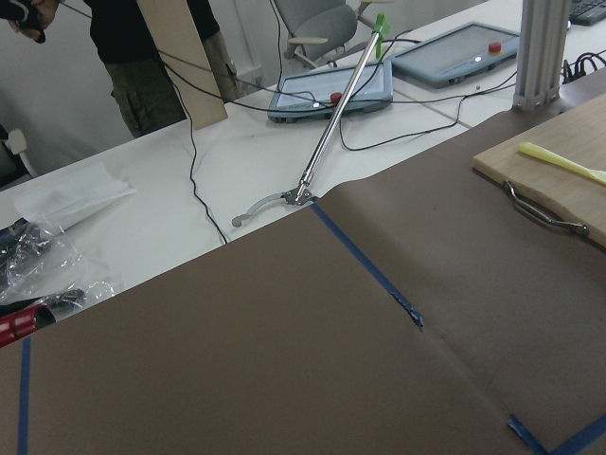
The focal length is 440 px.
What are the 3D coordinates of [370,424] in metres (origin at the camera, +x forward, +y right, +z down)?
(0.376, 0.057, 0.166)

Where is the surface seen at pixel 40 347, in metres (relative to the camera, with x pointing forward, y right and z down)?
(0.521, -0.312, 0.139)

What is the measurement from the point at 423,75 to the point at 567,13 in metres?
0.453

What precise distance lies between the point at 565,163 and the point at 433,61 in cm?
63.0

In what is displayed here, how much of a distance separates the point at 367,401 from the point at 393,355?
5.1 cm

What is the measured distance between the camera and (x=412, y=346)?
0.422 metres

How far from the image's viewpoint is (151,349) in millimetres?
485

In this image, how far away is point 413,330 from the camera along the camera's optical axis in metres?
0.435

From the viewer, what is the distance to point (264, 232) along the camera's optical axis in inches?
23.33

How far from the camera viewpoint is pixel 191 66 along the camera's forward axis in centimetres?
102.9

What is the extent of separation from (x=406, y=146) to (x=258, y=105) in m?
0.454

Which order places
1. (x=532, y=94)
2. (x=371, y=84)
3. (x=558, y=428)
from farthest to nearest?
(x=371, y=84) → (x=532, y=94) → (x=558, y=428)

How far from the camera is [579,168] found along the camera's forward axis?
526 millimetres

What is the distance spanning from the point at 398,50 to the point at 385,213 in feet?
2.549

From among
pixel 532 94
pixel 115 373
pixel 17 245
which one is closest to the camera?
pixel 115 373

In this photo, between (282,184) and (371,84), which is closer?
(282,184)

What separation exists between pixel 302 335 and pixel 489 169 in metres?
0.329

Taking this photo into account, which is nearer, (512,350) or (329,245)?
(512,350)

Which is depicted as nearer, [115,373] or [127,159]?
[115,373]

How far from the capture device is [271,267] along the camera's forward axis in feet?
1.775

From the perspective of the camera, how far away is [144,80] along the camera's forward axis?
1347 mm

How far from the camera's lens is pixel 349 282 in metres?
0.498

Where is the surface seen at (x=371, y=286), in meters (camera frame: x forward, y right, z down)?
(0.486, 0.075, 0.063)
